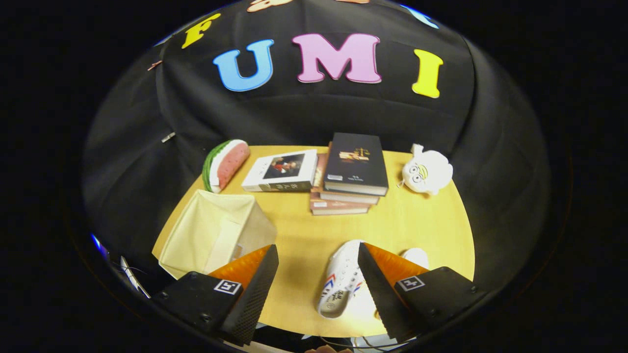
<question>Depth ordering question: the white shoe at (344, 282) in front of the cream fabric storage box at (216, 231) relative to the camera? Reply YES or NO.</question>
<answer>YES.</answer>
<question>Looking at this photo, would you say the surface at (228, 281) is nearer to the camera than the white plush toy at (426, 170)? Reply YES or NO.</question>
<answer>YES.</answer>
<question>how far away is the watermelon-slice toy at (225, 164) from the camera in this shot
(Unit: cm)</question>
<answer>The watermelon-slice toy at (225, 164) sits about 57.4 centimetres away.</answer>
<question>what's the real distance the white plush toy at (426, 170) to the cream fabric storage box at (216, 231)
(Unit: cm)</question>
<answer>I'd say 73.1 centimetres.</answer>
